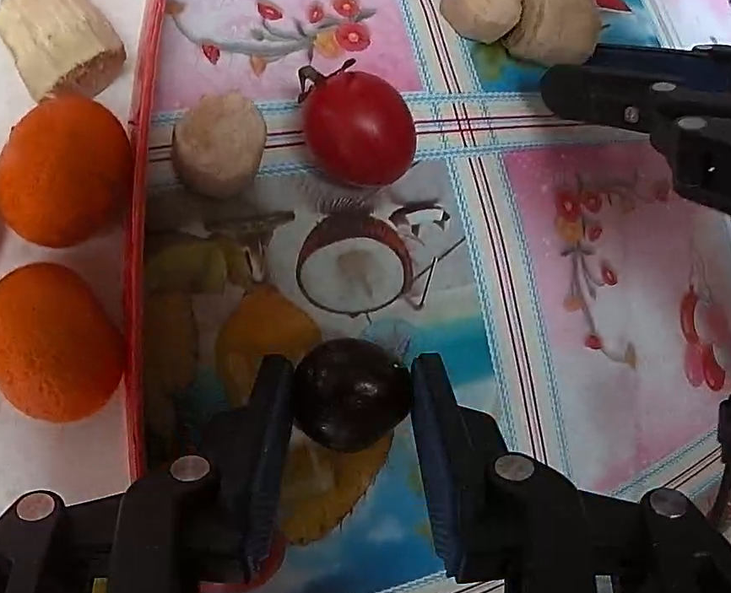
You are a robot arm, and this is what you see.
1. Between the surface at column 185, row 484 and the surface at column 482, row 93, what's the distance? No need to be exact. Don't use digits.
sixteen centimetres
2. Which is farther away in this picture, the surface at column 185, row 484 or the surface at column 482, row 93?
the surface at column 482, row 93
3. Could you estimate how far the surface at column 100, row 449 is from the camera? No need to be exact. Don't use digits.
twelve centimetres
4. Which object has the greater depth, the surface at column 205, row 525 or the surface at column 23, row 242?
the surface at column 23, row 242
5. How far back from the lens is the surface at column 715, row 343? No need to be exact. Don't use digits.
nineteen centimetres
